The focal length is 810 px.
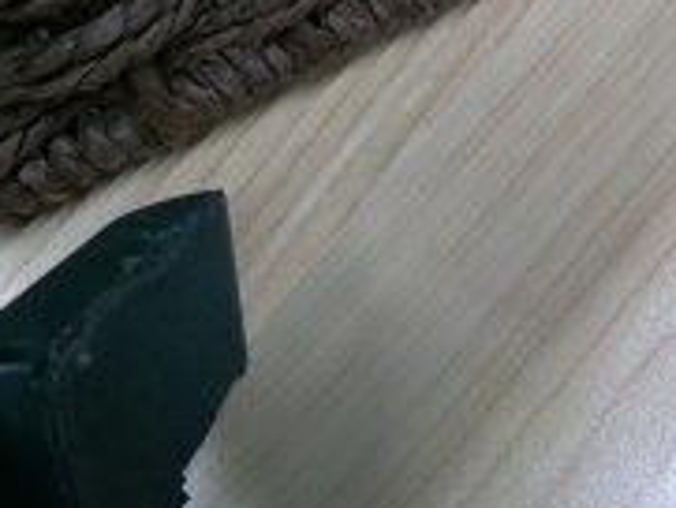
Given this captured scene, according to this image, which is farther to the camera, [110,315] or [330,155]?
[330,155]

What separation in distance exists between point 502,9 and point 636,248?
0.045 m

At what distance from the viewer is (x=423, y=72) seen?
4.77 inches

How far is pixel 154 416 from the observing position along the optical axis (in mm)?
80

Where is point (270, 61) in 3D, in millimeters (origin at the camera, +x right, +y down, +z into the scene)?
(-9, -26, 115)

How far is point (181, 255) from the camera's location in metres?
0.086

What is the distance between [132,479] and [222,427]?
28 mm

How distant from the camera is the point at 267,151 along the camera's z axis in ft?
0.395

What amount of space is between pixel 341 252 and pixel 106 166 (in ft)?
0.110

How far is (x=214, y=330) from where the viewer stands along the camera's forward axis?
0.092 m

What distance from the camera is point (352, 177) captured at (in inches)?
4.56

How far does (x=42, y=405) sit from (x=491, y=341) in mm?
54

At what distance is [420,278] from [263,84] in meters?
0.035

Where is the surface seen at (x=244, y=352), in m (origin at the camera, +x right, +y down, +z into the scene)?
(-0.011, 0.012, 0.105)

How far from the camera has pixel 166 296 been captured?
0.270 ft

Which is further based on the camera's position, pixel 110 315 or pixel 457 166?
pixel 457 166

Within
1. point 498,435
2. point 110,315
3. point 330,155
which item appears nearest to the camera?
point 110,315

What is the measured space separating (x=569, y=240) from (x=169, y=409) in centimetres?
5.5

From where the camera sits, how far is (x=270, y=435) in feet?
0.338

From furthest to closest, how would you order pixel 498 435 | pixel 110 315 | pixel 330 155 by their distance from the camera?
pixel 330 155 > pixel 498 435 > pixel 110 315

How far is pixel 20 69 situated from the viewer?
10.2 centimetres

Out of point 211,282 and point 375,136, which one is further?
point 375,136

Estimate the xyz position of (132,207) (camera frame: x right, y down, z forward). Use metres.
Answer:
(-0.027, -0.006, 0.121)
